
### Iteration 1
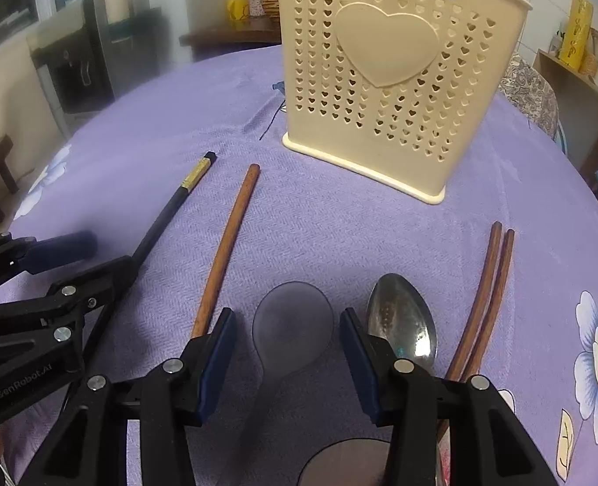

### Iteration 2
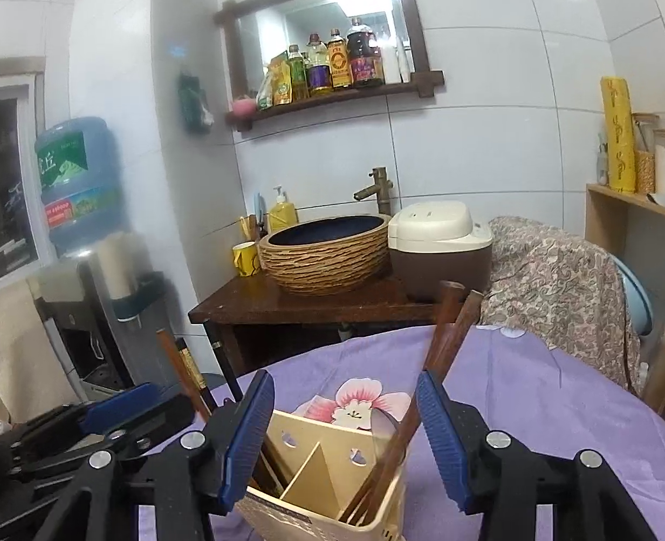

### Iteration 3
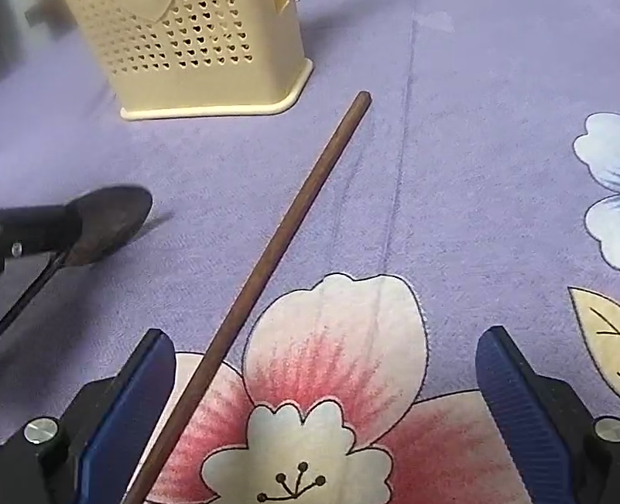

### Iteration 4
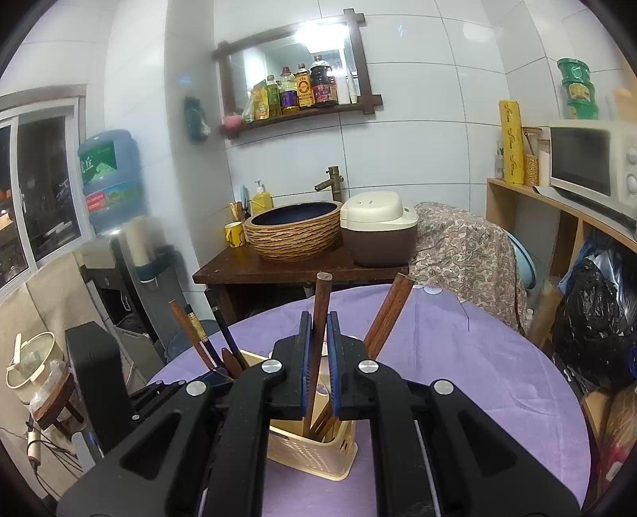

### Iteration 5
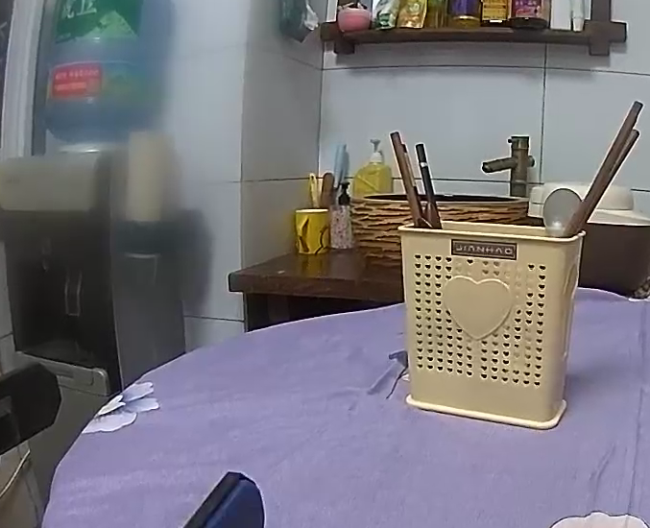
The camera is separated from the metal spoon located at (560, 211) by 0.452m.
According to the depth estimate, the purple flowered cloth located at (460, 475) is 0.374m from the camera.
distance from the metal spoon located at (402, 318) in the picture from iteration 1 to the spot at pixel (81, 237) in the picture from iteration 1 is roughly 0.186m
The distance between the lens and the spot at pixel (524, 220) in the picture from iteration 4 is 0.871m.
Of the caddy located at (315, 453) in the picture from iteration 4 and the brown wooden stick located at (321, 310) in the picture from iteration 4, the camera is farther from the caddy.
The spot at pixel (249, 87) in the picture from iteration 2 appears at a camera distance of 1.100m.
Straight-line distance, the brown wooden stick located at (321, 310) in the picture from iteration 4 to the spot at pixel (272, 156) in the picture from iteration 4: 1.111m.
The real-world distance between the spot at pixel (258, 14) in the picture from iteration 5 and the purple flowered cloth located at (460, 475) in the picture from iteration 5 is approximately 1.122m.
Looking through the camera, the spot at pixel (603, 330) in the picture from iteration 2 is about 0.587m away.
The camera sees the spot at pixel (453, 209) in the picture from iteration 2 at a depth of 0.696m.
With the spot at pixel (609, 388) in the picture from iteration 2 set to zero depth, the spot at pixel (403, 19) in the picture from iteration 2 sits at 0.551m.
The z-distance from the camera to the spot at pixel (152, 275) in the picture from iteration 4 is 0.744m.
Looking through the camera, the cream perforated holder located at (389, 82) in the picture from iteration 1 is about 0.126m away.
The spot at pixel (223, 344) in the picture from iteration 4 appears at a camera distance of 0.470m.
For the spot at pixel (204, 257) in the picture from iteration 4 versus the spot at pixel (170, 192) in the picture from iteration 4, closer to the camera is the spot at pixel (170, 192) in the picture from iteration 4.
